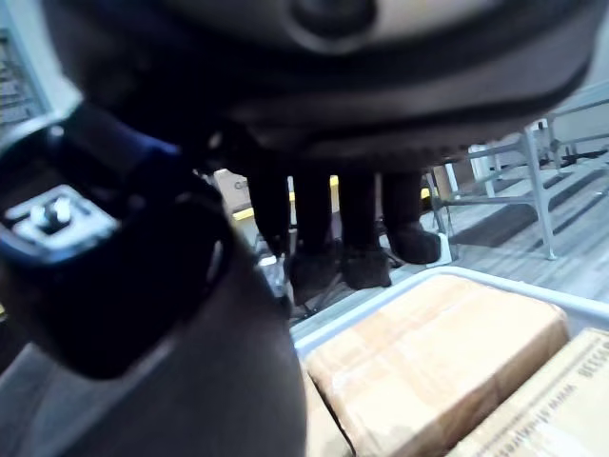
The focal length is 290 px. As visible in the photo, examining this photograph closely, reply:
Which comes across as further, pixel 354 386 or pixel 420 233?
pixel 354 386

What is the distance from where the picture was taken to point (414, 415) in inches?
8.49

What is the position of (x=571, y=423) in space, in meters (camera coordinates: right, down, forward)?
(0.170, 0.123, 0.184)

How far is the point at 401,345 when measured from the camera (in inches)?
11.42

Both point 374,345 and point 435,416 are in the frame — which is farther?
point 374,345

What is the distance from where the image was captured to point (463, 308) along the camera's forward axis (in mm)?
313

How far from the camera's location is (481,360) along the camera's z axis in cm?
24.2

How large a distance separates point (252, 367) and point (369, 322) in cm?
29.6

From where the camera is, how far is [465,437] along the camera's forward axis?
0.21 m

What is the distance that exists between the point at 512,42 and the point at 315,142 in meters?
0.04

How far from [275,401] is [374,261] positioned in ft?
0.18

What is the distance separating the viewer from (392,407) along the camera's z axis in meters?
0.23

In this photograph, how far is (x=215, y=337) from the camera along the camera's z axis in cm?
6.2

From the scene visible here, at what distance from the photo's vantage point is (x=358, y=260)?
0.10 meters

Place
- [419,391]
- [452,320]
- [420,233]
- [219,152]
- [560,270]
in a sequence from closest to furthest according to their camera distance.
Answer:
1. [219,152]
2. [420,233]
3. [419,391]
4. [452,320]
5. [560,270]

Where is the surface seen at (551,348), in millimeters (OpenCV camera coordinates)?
(208, 99, 248)

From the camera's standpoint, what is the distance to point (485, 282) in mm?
369

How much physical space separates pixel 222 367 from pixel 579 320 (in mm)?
349

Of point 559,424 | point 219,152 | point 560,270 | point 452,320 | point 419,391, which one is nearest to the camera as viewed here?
point 219,152

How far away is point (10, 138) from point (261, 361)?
0.07m

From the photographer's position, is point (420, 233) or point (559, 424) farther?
point (559, 424)

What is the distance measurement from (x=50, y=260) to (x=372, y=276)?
0.281 feet

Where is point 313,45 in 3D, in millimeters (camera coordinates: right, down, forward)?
(0, -29, 44)
